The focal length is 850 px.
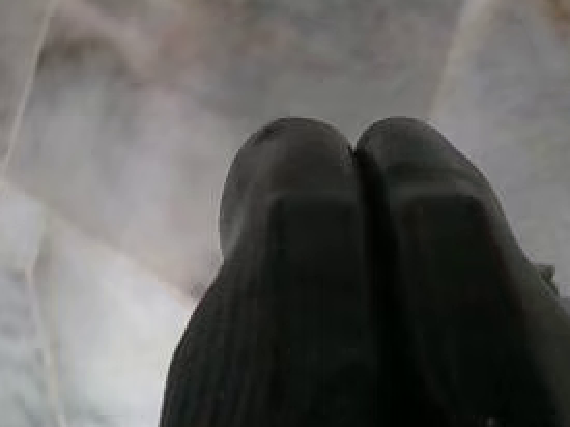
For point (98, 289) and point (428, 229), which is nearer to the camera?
point (428, 229)

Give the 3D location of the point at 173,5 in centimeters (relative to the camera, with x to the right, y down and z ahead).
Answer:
(-8.6, -16.1, 64.4)

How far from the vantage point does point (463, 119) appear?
24.86 inches

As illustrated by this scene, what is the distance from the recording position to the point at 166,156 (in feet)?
2.151

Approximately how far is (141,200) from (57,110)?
0.097 meters

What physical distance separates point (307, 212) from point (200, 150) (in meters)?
0.588

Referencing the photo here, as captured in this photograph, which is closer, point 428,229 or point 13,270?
point 428,229

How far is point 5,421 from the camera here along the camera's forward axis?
689mm

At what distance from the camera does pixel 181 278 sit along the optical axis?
66.4 cm

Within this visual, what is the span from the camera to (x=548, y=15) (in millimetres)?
619

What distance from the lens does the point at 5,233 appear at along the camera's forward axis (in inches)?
26.54

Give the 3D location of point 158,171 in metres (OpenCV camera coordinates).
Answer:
(-0.097, -0.034, 0.657)

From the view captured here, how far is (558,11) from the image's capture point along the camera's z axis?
2.029 feet

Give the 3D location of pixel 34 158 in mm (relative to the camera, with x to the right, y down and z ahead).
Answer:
(-195, -44, 666)

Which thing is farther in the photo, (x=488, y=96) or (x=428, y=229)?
(x=488, y=96)

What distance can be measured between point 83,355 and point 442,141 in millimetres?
623

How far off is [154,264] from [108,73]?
0.498 ft

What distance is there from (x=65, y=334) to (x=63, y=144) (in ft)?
0.487

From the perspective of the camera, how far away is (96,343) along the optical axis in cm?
67.6

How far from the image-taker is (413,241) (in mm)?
68

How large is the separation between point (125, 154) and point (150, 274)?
95 millimetres
